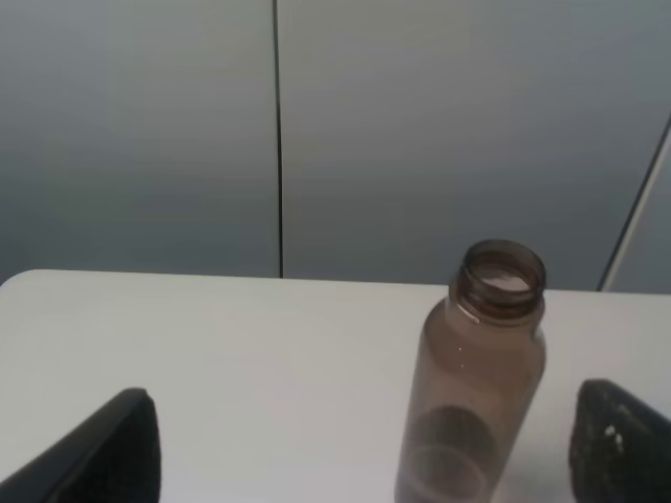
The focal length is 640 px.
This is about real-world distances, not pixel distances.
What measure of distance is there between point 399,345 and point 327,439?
0.364 ft

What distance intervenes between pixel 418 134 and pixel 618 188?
0.745ft

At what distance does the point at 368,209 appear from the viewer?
72.5 centimetres

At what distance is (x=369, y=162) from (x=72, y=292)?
0.322 metres

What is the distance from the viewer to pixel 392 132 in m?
0.663

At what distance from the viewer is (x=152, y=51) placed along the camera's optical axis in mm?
614

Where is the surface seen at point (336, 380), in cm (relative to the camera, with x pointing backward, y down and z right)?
(-49.7, 10.4, 0.1)

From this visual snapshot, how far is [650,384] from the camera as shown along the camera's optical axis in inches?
20.19

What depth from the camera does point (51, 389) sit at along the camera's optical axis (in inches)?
18.73

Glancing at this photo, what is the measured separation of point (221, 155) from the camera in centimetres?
68.4

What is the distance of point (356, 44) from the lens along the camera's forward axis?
607 mm

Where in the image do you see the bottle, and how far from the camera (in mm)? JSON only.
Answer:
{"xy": [477, 387], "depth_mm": 305}

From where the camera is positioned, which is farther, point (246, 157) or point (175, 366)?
point (246, 157)

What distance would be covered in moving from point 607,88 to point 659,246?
0.224 metres

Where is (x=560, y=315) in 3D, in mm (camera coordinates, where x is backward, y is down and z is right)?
(-569, 60, 200)

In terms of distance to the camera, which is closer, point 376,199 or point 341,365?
point 341,365

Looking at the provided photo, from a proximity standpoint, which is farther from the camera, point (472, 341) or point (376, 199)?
point (376, 199)

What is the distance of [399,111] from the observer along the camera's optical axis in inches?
25.51
